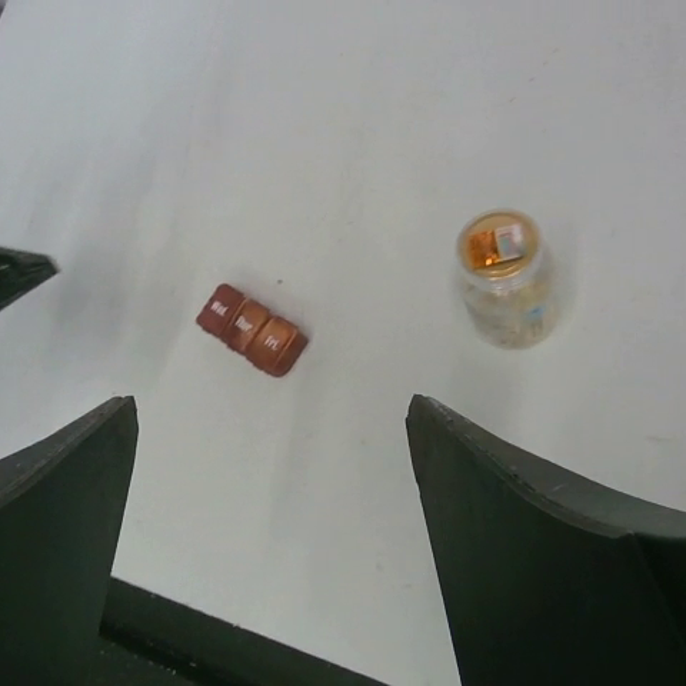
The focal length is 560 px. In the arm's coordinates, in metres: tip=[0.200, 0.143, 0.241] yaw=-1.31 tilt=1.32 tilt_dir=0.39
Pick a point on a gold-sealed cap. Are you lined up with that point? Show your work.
Gold-sealed cap: at (502, 242)
Going straight down, the gripper lands at: (447, 502)
Offset right in the image: about 0.060 m
Offset up in the image: about 0.107 m
Image right, in the arm's axes = (cos(yaw), sin(yaw)) = (cos(-1.31), sin(-1.31)) = (0.258, -0.966)
Image up, in the arm's axes = (-sin(yaw), cos(yaw)) = (0.966, 0.258)
Move = offset right * image right + offset up * image up = 0.060 * (0.258, -0.966) + 0.107 * (0.966, 0.258) = (0.119, -0.030) m
Target = tip + move = (0.200, 0.143) + (0.119, -0.030) = (0.319, 0.113) m
Length of the move = sqrt(0.119^2 + (-0.030)^2) = 0.123 m
Lined up (within 0.02 m)? 0.123 >= 0.02, so no
